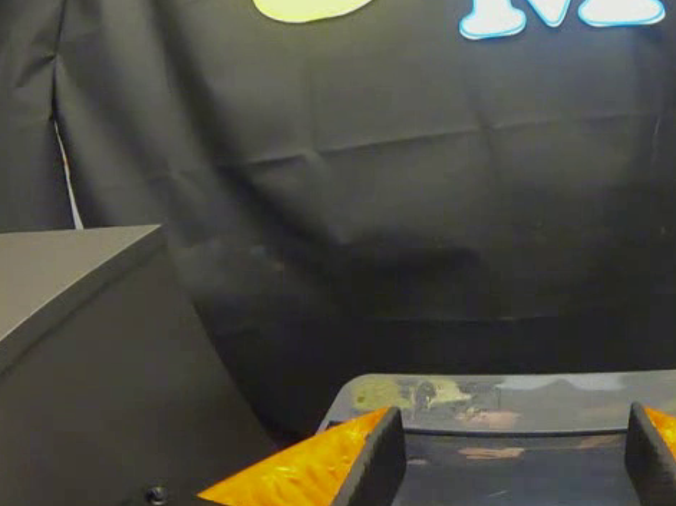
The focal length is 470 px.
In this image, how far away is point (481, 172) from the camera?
0.77 m

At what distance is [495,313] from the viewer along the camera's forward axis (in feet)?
2.81

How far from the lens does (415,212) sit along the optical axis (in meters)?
0.83

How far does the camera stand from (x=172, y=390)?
13.04 inches

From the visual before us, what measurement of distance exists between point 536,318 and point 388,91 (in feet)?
1.85

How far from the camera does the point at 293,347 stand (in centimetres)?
103.1

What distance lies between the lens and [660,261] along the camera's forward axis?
2.364ft

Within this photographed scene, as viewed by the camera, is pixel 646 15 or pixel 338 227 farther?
pixel 338 227

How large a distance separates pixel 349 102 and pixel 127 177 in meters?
0.53

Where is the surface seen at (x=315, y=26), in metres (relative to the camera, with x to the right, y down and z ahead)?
(-0.080, -0.473, 0.795)

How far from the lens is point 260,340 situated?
1.04 metres

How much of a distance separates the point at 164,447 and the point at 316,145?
682mm

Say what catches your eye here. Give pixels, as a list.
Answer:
- box (25, 357)

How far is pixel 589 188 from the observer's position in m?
0.72

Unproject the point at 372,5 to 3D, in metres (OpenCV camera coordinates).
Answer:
(0.021, -0.511, 0.753)

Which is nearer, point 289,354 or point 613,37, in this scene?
point 613,37

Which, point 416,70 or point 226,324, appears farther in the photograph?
point 226,324

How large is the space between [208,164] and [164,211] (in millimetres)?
159
